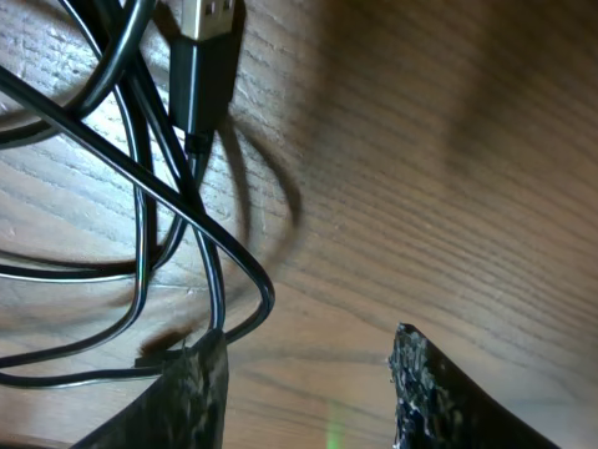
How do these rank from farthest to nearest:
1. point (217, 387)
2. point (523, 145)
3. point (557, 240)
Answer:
point (557, 240) > point (523, 145) > point (217, 387)

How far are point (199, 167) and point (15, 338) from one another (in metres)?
0.13

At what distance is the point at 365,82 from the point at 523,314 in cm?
12.5

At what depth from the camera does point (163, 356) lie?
0.18 m

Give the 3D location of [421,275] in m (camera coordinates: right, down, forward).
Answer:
(0.045, 0.019, 0.149)

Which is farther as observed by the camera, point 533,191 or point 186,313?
point 186,313

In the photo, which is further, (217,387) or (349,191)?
(349,191)

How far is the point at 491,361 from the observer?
191 mm

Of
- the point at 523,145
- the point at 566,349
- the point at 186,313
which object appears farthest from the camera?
the point at 566,349

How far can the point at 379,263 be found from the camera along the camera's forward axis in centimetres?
14.4

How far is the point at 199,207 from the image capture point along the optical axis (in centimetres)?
11.4

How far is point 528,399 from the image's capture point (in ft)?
0.71

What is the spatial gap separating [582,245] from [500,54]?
83mm

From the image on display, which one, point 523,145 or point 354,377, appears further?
point 354,377

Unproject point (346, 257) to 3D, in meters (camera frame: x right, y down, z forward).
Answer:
(0.017, 0.012, 0.142)

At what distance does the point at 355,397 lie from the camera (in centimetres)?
21.1

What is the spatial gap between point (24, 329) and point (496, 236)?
0.19 meters

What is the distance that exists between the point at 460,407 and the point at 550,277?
0.370 ft

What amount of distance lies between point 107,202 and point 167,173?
0.02 metres

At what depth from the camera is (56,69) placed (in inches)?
3.83

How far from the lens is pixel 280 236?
0.442 feet

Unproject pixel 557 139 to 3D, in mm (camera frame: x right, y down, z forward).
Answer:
(73, -24, 112)

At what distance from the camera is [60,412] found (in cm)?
21.6
